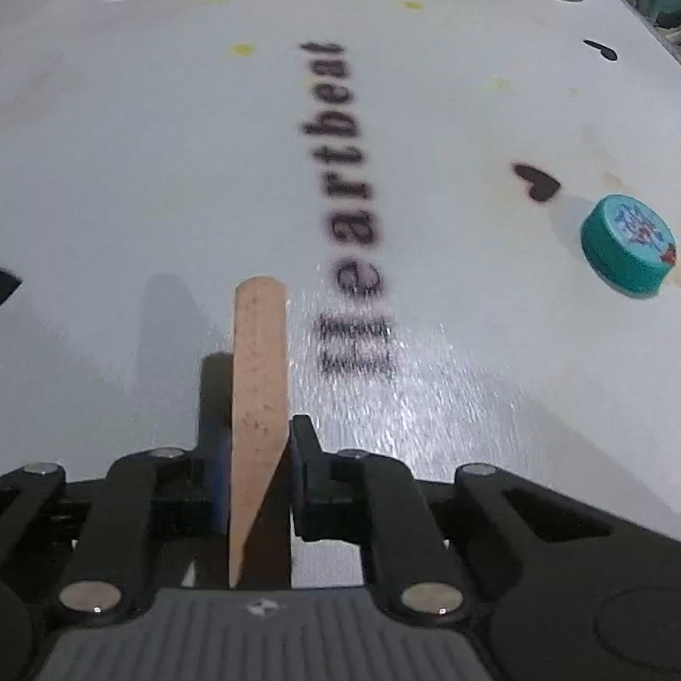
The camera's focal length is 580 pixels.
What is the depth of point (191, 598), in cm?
6.0
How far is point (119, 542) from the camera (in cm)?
7.2
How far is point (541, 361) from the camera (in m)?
0.198
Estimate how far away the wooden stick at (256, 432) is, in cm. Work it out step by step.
Real size ≈ 1.3 cm
Edges: (231, 432), (287, 432)
Apparent size = 287 − 231 = 56 px
Depth = focal length × real size ÷ apparent size = 580 × 1.3 ÷ 56 = 13.5 cm
